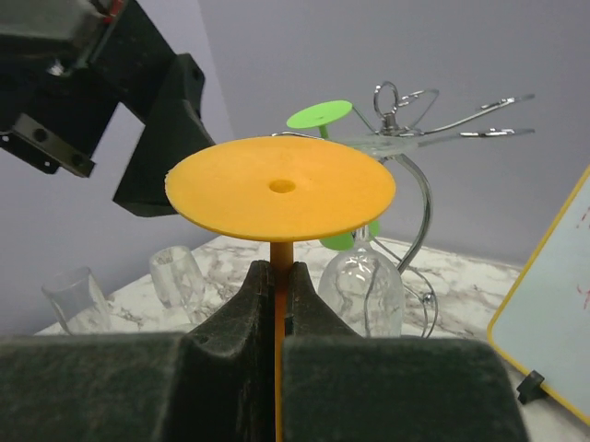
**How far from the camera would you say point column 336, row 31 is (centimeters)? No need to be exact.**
71 cm

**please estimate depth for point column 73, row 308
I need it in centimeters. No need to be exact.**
42 cm

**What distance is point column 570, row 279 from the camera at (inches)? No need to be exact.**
16 in

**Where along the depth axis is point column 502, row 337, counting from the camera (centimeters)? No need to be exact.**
46 cm

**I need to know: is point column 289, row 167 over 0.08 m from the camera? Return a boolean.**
true

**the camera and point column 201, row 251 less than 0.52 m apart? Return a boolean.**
false

